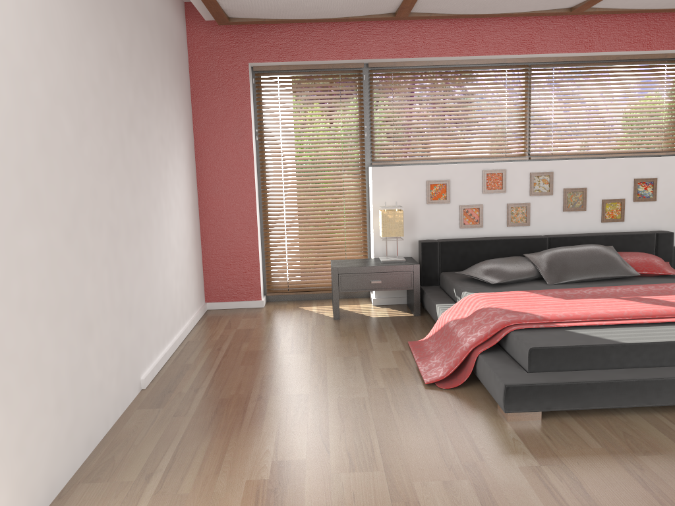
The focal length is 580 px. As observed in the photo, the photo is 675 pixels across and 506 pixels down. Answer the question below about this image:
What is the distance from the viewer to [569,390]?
2.70m

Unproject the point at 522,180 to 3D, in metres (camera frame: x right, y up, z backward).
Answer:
(1.59, 0.62, -5.02)

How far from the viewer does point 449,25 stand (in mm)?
4910

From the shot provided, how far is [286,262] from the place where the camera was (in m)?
5.35

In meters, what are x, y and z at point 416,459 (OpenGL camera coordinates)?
(0.33, -0.86, -2.42)

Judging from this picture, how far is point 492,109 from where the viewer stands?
17.0 ft

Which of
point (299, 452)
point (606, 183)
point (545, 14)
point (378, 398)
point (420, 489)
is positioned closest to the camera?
point (420, 489)

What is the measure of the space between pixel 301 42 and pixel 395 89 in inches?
36.4

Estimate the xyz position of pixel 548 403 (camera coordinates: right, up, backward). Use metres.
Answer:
(0.98, -0.70, -2.71)

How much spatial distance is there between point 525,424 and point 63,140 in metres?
2.39

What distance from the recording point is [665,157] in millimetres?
5029

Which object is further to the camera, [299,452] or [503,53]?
[503,53]

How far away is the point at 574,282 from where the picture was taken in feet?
14.0

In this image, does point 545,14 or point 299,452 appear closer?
point 299,452

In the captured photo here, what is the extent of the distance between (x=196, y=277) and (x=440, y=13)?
289cm

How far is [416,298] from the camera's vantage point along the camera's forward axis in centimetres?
468

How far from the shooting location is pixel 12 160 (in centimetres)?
201

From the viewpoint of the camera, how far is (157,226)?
3.78m

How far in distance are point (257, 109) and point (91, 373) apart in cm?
311

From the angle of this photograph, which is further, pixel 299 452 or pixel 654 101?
pixel 654 101

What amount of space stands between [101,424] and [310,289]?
284cm

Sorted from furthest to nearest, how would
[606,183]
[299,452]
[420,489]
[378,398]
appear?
[606,183] > [378,398] > [299,452] > [420,489]

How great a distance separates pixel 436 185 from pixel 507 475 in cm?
309
